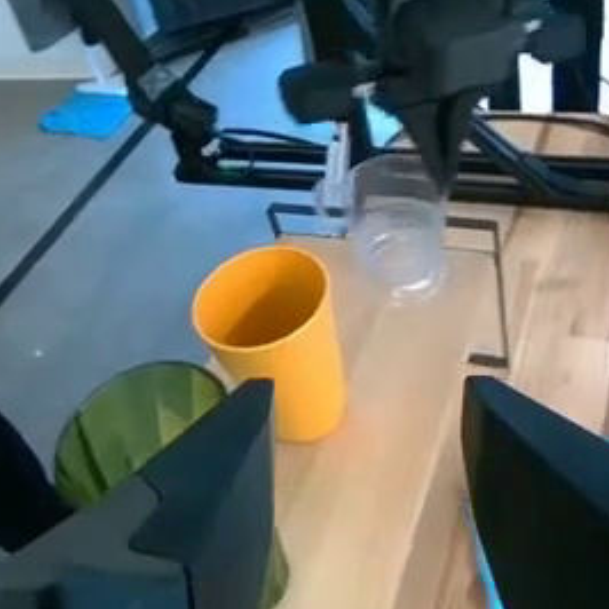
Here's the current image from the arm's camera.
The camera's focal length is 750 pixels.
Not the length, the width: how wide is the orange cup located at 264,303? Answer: 74 mm
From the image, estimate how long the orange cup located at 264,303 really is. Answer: 129 mm
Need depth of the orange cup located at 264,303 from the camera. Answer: 490 mm
